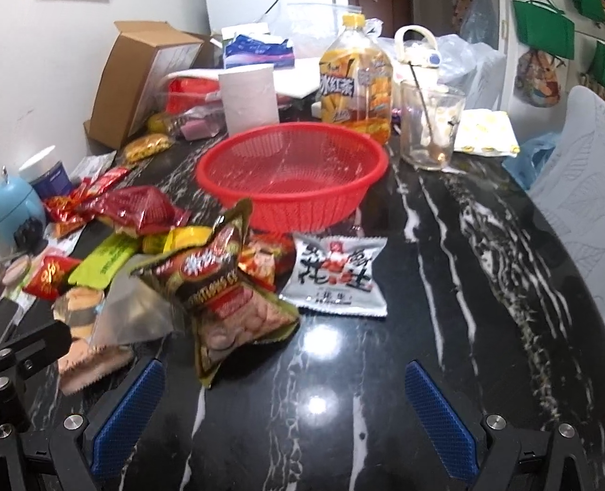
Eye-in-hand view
### The red basket at <293, 174> vs the peanut bag at <227, 292>: how much deeper into the scene is the first? [inches] Reply in plain English.
My estimate is 7.8 in.

### How far is the peanut bag at <227, 292> from the red basket at <293, 174>? [inches] Reply in plain English.
Around 9.0 in, point to point.

### What's farther from the viewpoint: the surface at <335, 214> or the white packet at <338, 278>? Reply in plain English.
The surface at <335, 214> is more distant.

### How distant is the white packet at <338, 278> from the surface at <390, 275>? [inches] Reply in plain English.
Around 2.1 in.

### Is the black marble table at <457, 282> set back farther from the camera than the surface at <347, 78>? Yes or no?
no

### Depth estimate for the surface at <217, 123>, please. [inches] Reply in plain English.
19.3 in, roughly.

